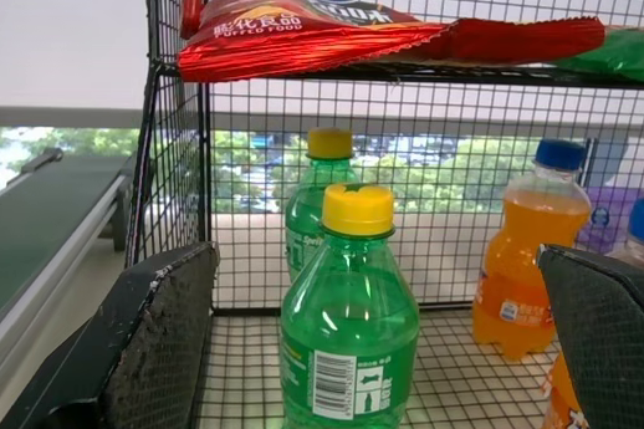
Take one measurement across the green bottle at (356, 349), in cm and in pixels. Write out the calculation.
True span ≈ 5.7 cm
Opposite edges: (282, 348), (415, 351)
Span in the image = √((415 − 282)² + (351 − 348)²) = 133 px
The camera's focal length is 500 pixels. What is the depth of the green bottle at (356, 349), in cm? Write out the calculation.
Depth = focal length × true span ÷ span in the image = 500 × 5.7 ÷ 133 = 21.4 cm
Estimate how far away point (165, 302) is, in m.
0.07
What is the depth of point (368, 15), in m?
0.25
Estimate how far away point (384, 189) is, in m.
0.21
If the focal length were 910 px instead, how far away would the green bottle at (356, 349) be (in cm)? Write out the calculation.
Depth = focal length × true span ÷ span in the image = 910 × 5.7 ÷ 133 = 39.0 cm
